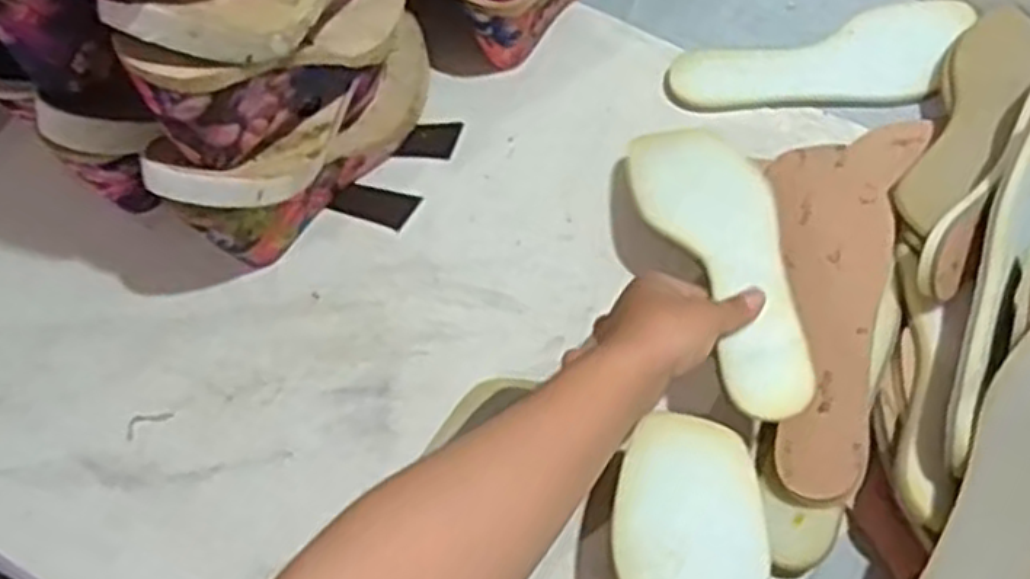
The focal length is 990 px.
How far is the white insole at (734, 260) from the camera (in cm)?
60.9
